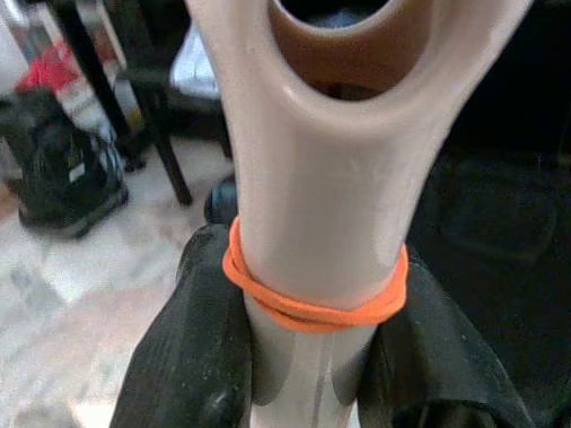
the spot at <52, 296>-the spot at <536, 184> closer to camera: spot at <536, 184>
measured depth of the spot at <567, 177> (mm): 894
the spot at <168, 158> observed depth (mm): 1280
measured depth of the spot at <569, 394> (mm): 601
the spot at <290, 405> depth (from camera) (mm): 79
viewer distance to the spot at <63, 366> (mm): 1041
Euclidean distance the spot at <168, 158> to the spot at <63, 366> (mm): 593
